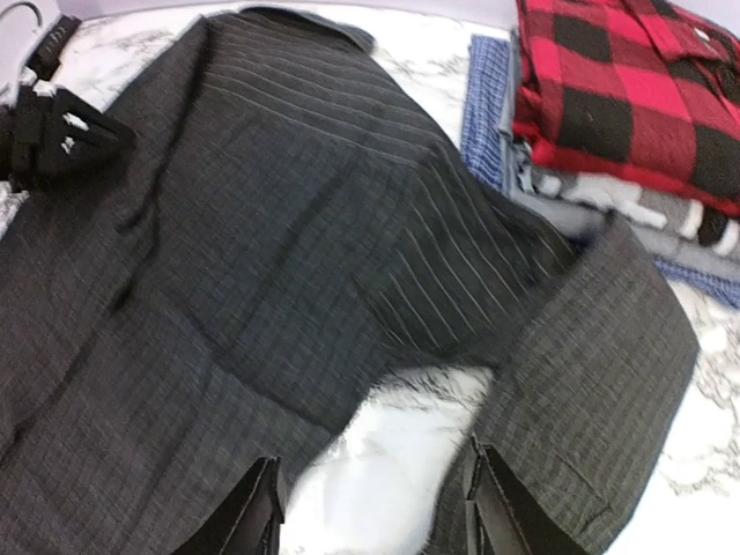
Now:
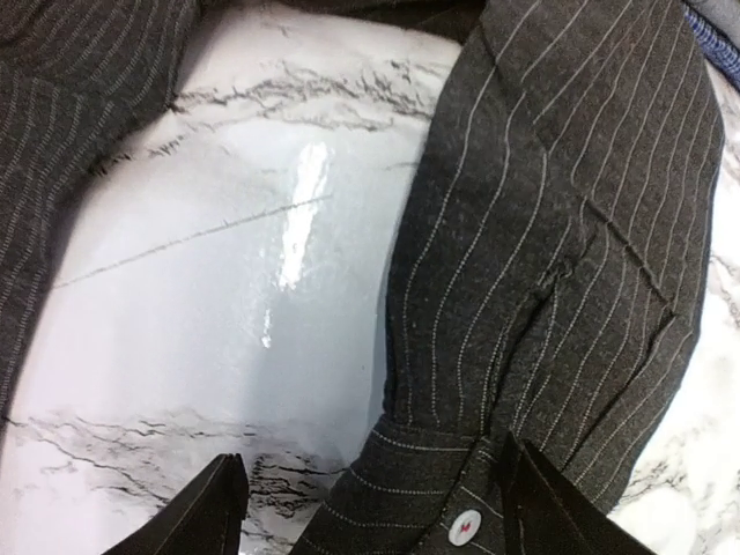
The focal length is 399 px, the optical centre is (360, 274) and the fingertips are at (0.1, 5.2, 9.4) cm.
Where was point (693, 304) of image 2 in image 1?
[630, 500]
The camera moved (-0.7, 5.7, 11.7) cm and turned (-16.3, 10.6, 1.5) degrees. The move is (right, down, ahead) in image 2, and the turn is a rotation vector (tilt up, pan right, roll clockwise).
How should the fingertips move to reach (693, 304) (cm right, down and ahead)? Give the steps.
Match in image 1: (630, 500)
Lens distortion: significant, but it mostly cancels in the depth
Corrected for the turn = (630, 500) rotated by (16.3, -10.6, -1.5) degrees = (517, 350)
Shift in x = 517 - 693 = -176 px
Pixels from centre = 517 - 360 = 157 px
Depth = (focal length * move right - pixels from centre * move ahead) / shift = (399 * (-0.7) - 157 * 11.7) / (-176) = (-279.3 - 1836.9) / (-176) = -2116.2 / (-176) = 12.0 cm
Right of the camera: about 13.3 cm
Down from the camera: about 1.2 cm
Offset = (right, down, depth) - fingertips = (13.3, 1.2, 12.0) - (0.1, 5.2, 9.4) = (13.2, -4.0, 2.6) cm
If I closed now, would that point be between the fingertips? no
